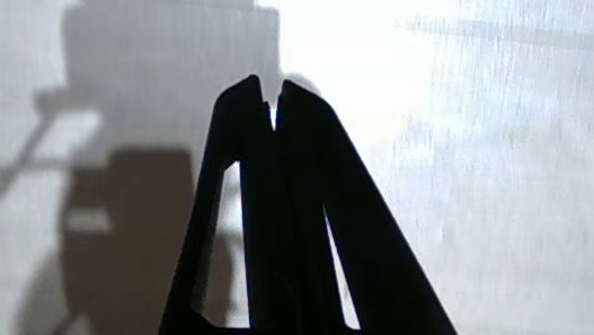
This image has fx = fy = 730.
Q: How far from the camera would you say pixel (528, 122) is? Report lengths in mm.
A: 469 millimeters
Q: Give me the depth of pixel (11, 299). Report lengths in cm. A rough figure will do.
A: 46 centimeters
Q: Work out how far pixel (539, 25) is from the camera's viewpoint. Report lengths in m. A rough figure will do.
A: 0.45 meters
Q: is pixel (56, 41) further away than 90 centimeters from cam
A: No
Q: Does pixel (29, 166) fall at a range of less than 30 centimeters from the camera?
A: No
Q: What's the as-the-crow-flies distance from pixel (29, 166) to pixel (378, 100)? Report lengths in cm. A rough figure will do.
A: 22 centimeters
